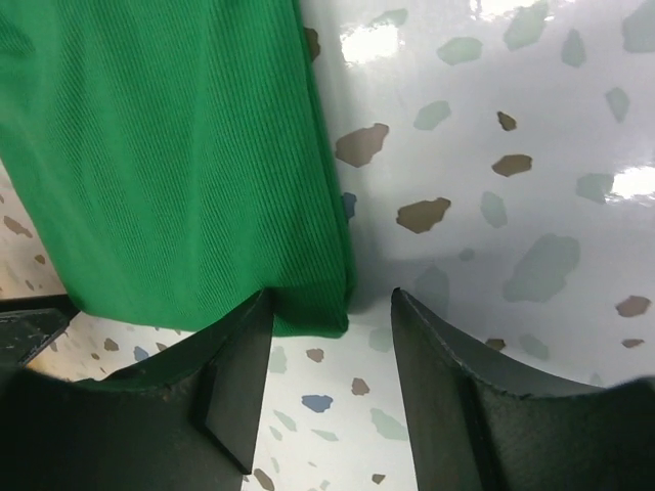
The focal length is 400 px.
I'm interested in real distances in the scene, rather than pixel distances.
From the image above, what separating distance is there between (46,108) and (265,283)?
116mm

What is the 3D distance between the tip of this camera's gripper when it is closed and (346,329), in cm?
1.5

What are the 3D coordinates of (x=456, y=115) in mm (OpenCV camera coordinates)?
(35, -40, 116)

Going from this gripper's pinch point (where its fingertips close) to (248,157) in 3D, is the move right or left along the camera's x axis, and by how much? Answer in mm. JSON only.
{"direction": "left", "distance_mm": 28}

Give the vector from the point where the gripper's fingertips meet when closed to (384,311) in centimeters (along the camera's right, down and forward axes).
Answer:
(2.0, 0.5, 0.8)

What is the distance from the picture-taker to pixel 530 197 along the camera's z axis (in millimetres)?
116

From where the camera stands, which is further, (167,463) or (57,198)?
(57,198)

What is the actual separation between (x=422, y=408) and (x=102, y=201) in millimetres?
160

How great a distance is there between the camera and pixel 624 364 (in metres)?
0.12

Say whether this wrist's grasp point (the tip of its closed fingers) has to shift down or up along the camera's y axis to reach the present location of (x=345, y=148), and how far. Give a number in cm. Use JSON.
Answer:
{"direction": "up", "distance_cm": 5.3}

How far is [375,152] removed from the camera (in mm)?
133

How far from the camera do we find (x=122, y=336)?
0.26 meters

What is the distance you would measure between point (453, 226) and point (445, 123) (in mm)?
33

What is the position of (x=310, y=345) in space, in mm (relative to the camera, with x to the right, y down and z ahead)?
(-11, 43, 184)

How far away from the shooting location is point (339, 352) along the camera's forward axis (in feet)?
0.58

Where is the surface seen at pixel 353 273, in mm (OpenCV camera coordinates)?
(7, 8, 152)

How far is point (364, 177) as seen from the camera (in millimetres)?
138

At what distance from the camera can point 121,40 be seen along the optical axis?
5.50 inches

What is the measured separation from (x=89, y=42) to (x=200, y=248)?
0.08 m

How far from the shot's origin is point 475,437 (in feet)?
0.20

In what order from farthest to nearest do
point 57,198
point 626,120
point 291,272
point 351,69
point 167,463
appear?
point 57,198 > point 291,272 > point 351,69 > point 626,120 > point 167,463

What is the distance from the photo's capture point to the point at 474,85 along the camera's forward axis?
0.364ft

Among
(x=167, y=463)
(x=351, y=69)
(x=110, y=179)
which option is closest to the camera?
(x=167, y=463)

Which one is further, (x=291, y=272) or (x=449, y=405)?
(x=291, y=272)

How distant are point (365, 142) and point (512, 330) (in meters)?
0.08

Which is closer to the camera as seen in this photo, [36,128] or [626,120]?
[626,120]

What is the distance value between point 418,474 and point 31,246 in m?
0.29
